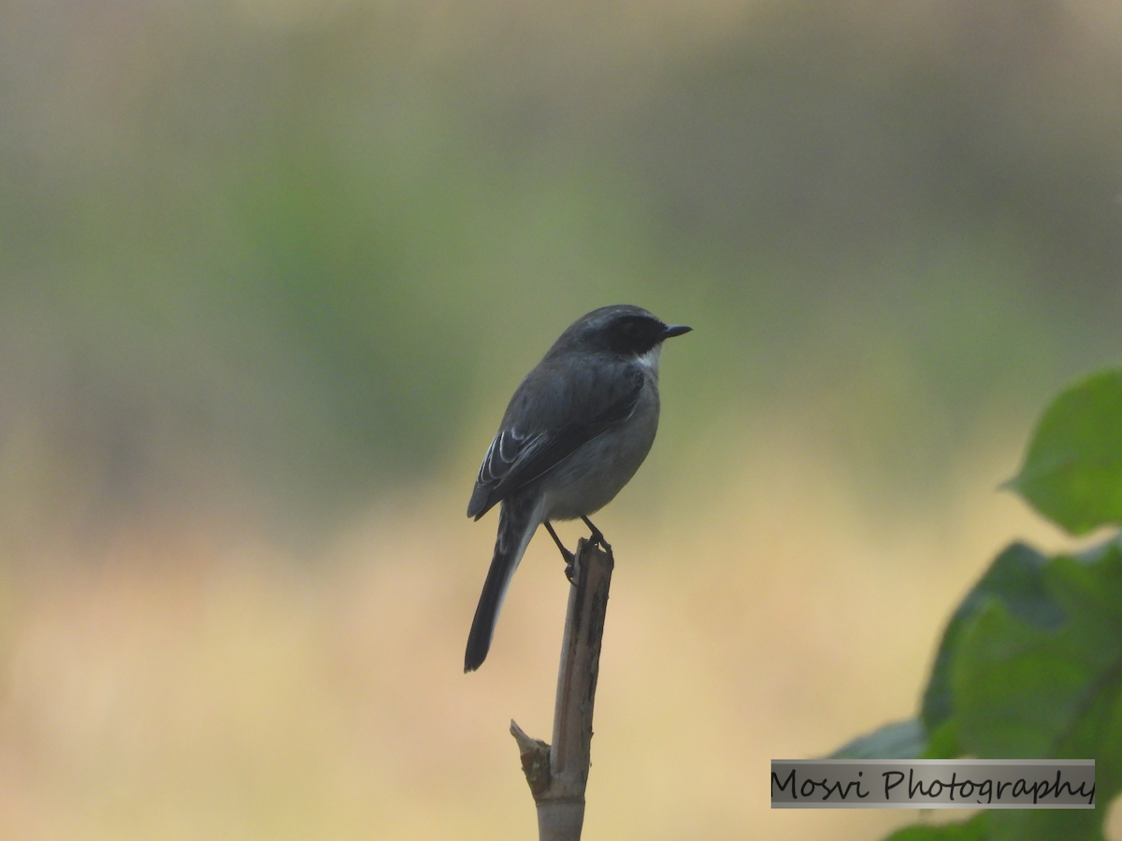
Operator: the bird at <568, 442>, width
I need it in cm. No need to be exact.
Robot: Just about 4 cm.
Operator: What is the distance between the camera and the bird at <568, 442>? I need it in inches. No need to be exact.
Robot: The bird at <568, 442> sits about 19 in away.
